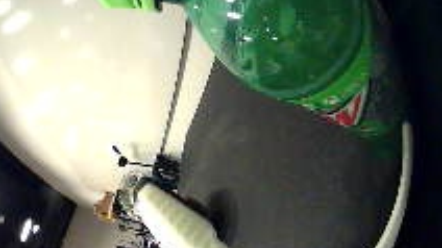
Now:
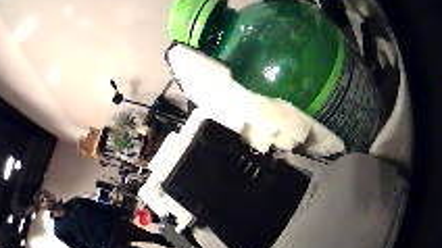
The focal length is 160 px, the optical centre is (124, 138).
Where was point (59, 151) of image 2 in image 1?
[77, 216]
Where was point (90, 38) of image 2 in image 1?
[92, 113]
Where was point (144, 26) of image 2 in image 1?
[130, 99]
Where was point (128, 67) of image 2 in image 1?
[130, 130]
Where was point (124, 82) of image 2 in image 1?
[126, 146]
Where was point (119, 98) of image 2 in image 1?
[124, 161]
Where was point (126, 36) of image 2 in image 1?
[119, 109]
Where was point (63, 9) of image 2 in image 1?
[68, 91]
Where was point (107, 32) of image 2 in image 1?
[104, 107]
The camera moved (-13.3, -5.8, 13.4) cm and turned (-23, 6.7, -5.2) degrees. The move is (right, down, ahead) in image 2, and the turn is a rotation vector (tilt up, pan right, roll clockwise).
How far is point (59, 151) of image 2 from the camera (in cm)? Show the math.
Match in image 1: (77, 216)
Lens distortion: too large to triangulate
Depth by eye ≈ 612.5 cm
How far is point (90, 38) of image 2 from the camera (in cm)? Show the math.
Match in image 1: (92, 113)
Lens distortion: too large to triangulate
Depth by eye ≈ 90.9 cm
